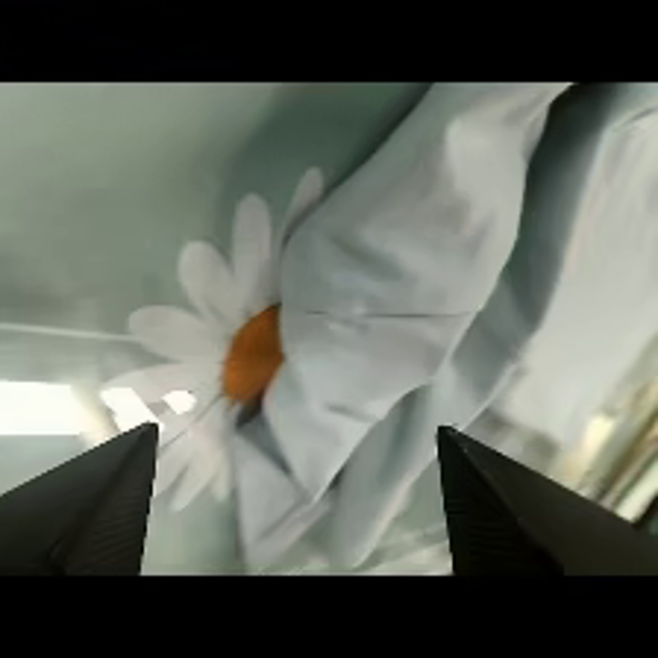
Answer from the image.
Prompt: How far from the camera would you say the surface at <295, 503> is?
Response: roughly 307mm

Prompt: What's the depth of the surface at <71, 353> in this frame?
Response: roughly 180mm

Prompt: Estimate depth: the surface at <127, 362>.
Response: roughly 196mm

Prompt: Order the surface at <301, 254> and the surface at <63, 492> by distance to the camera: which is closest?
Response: the surface at <63, 492>

